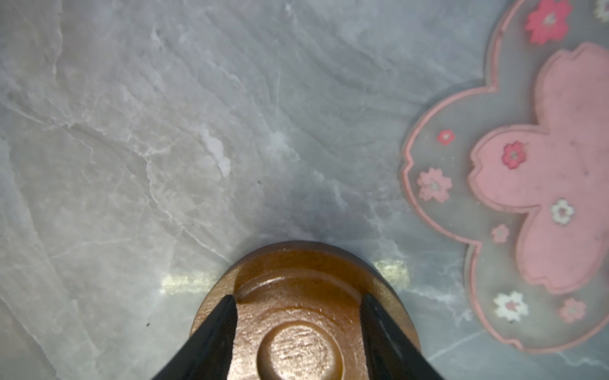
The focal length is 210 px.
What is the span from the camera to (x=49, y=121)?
0.113m

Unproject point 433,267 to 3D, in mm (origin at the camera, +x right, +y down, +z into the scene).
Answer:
(65, 38, 102)

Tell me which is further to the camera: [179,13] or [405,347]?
[179,13]

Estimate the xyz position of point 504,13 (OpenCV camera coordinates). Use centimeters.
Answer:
(9.1, -7.0, 9.3)

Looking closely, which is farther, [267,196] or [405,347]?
[267,196]

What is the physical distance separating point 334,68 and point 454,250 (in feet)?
0.322

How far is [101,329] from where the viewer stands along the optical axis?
116 mm

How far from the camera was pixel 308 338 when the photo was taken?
0.100m

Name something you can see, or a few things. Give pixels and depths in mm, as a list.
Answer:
- translucent pink-blossom flower coaster [543, 184]: 95 mm

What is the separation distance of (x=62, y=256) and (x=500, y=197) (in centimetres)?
22.4

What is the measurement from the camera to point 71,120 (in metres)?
0.112

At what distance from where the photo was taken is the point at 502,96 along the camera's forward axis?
9.4 centimetres

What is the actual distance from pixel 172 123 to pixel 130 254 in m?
0.069

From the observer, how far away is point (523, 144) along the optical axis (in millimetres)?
95

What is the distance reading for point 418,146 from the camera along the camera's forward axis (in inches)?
3.88

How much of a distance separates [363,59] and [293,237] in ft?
0.279

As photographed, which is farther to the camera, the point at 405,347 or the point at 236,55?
the point at 236,55

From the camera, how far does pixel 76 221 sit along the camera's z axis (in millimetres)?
115
